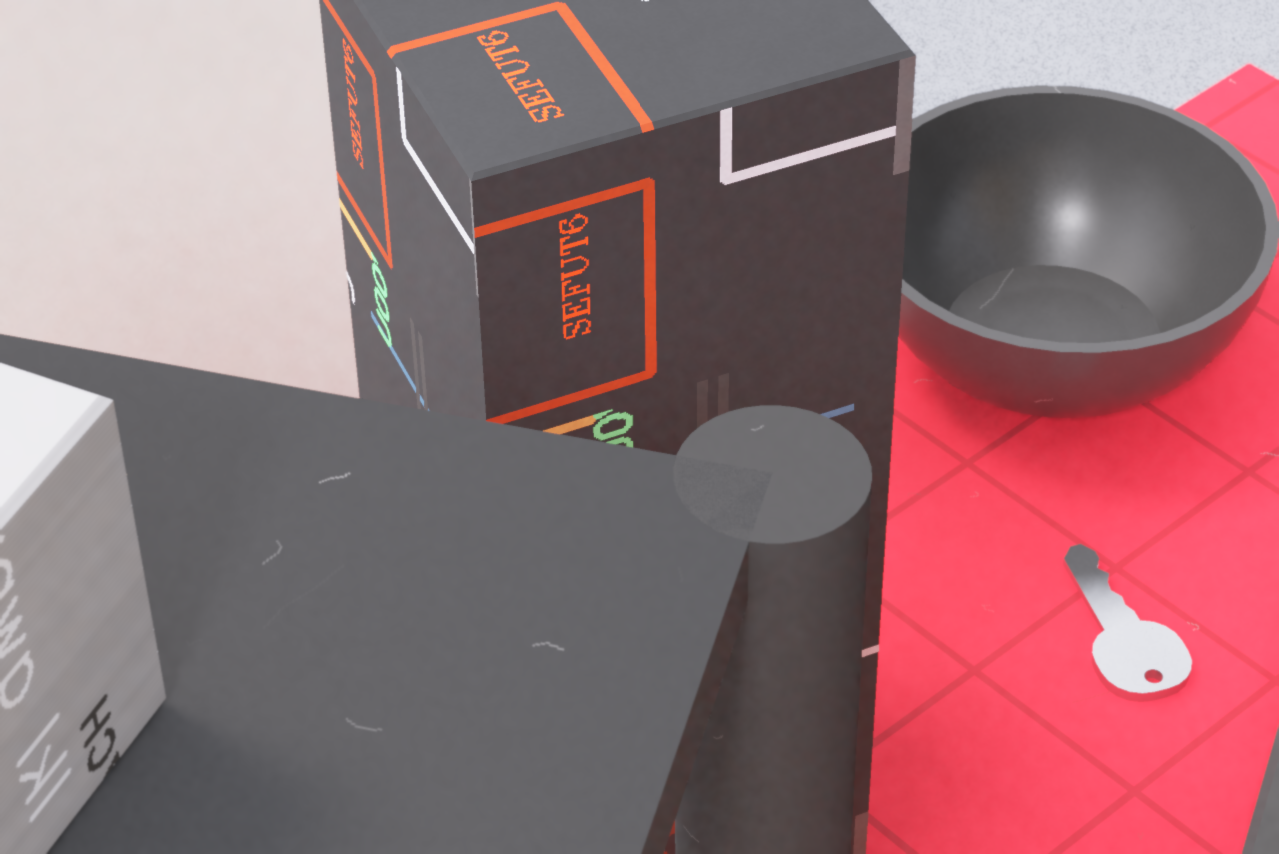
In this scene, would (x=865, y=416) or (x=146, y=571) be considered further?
(x=865, y=416)

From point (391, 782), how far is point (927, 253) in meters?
0.46

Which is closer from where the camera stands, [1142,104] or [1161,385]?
[1161,385]

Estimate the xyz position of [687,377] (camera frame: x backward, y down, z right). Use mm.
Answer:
(-477, -8, 8)

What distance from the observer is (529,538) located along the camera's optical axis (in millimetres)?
280

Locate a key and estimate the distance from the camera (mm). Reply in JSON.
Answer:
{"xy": [1127, 638], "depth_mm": 632}

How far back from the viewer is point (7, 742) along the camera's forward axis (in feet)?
0.79

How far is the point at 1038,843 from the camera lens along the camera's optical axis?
1.956ft

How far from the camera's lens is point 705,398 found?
1.582 feet

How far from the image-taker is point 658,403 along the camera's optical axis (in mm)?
478

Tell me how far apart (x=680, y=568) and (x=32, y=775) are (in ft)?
0.21

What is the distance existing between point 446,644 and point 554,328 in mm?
191

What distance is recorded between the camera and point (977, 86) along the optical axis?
2029 millimetres

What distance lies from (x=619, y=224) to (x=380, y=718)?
0.20 meters

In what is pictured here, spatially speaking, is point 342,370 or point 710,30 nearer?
point 710,30

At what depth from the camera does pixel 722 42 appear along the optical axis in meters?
0.46

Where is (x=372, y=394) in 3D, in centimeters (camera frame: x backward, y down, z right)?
(-53.5, -0.6, -4.7)

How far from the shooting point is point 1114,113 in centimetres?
70.6
